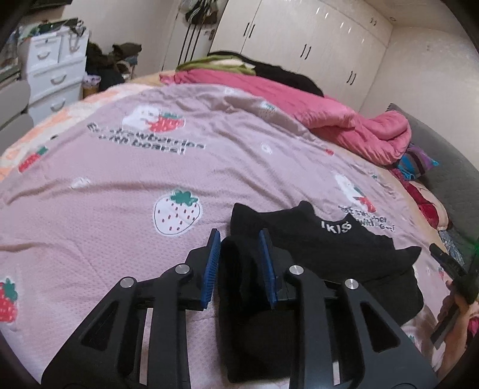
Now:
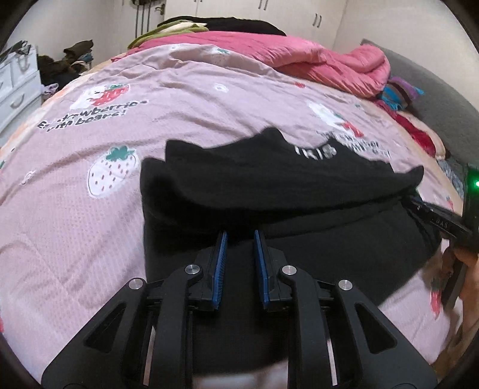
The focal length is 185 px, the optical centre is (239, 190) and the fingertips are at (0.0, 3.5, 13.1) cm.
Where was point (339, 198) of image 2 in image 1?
[347, 269]
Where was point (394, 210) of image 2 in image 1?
[389, 283]
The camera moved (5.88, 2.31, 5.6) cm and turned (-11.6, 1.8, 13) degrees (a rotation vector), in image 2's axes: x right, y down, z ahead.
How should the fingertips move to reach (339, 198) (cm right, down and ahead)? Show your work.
In image 1: (347, 269)
Lens distortion: too large to triangulate
Depth by eye ≈ 17.3 cm
Right of the camera ≈ 10.5 cm
Down from the camera ≈ 0.9 cm
Offset = (right, down, depth) − fingertips = (10.5, 0.9, 17.3) − (0.0, 3.5, 13.1) = (10.5, -2.6, 4.2) cm
Between the fingers? no
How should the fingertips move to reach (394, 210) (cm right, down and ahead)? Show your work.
In image 1: (389, 283)
Lens distortion: too large to triangulate
Depth by eye ≈ 18.6 cm
Right of the camera ≈ 21.4 cm
Down from the camera ≈ 2.8 cm
Offset = (right, down, depth) − fingertips = (21.4, 2.8, 18.6) − (0.0, 3.5, 13.1) = (21.4, -0.7, 5.5) cm
Between the fingers? no
